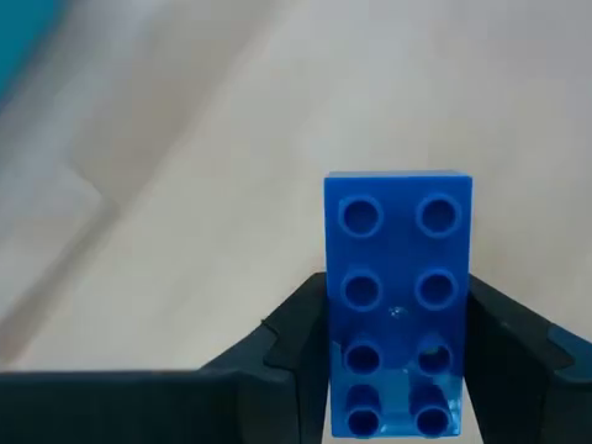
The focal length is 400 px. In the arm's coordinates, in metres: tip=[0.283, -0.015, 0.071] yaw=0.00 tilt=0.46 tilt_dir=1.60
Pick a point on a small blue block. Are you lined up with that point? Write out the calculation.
Small blue block: pixel (396, 213)
Spot straight below the gripper: (389, 296)
Error right in the picture: about -0.001 m
Error up in the picture: about 0.019 m
Picture right, in the arm's axes = (cos(yaw), sin(yaw)) = (cos(0.00), sin(0.00)) = (1.000, 0.000)
Picture up, in the arm's axes = (-sin(yaw), cos(yaw)) = (0.000, 1.000)
Move = error right * picture right + error up * picture up = -0.001 * (1.000, 0.000) + 0.019 * (0.000, 1.000) = (-0.001, 0.019) m
Goal = tip + move = (0.283, -0.015) + (-0.001, 0.019) = (0.282, 0.004) m
Length of the move = sqrt((-0.001)^2 + 0.019^2) = 0.019 m
Lined up (within 0.02 m)? 0.019 < 0.02, so yes
